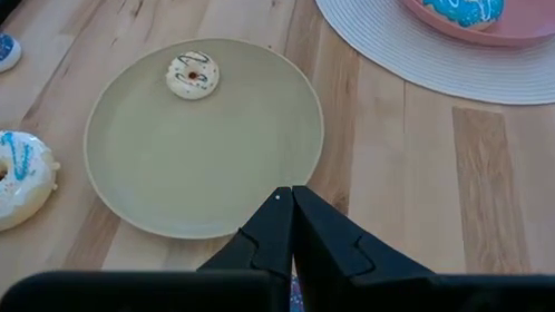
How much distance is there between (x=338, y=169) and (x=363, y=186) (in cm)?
2.5

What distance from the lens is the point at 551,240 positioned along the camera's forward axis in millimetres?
282

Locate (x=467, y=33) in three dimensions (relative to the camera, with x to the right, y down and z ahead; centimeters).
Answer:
(18.8, -12.1, 36.0)

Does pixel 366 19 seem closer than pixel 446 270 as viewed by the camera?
No

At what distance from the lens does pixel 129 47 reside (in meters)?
0.372

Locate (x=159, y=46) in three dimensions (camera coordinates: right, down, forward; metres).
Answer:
(-0.125, -0.117, 0.373)

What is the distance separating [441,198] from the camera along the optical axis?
11.66 inches

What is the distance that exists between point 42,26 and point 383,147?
1.274ft

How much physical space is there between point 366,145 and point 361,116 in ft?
0.102

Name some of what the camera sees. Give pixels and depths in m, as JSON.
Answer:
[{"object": "tiny cream donut", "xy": [193, 74], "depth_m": 0.328}]

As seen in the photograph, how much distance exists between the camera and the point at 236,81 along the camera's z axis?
0.342 meters

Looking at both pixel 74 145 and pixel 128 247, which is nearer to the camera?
pixel 128 247

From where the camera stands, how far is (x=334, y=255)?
6.6cm

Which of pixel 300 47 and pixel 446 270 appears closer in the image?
pixel 446 270

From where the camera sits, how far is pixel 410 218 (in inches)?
11.31

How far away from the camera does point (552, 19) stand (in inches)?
14.76

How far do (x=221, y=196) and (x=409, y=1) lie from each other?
0.280 m

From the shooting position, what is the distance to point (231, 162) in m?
0.301
